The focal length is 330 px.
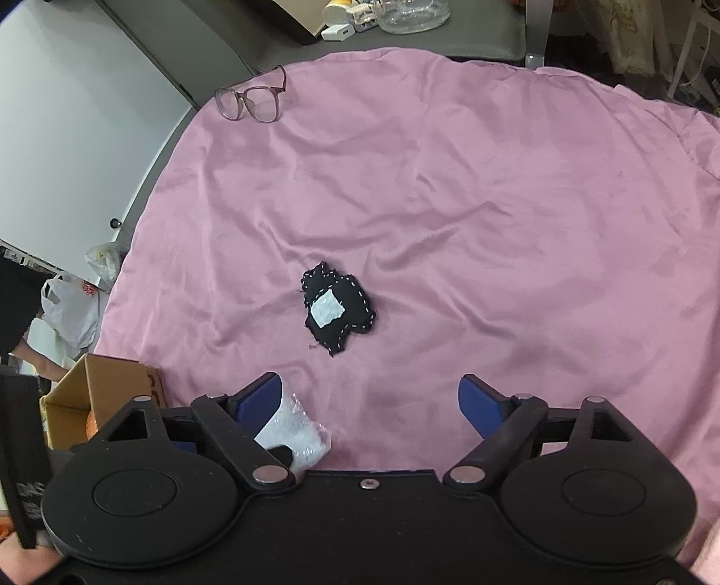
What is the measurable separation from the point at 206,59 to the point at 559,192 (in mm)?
1349

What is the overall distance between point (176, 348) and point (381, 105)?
332mm

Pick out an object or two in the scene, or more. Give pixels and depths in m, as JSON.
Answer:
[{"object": "pellet bag", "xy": [295, 432], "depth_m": 0.231}, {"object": "cloth", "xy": [495, 203], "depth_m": 0.244}]

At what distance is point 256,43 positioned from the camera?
1.465 feet

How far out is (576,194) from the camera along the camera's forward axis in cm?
22.1

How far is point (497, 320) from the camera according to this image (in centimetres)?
21.9

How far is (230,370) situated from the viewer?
0.279 metres

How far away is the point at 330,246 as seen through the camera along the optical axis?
0.914 ft

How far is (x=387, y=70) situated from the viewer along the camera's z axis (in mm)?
316

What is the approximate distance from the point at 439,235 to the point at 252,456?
0.718ft

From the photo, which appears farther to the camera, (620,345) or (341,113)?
(341,113)

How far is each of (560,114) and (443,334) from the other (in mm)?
230

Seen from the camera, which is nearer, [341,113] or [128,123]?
[341,113]

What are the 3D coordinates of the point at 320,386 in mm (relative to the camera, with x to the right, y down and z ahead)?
(-38, 68, 247)

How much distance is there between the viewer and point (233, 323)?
0.291 metres

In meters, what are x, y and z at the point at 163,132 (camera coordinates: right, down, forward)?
(-0.925, -0.729, 1.158)

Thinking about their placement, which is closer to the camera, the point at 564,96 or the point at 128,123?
the point at 564,96

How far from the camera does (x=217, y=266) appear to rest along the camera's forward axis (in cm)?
31.7
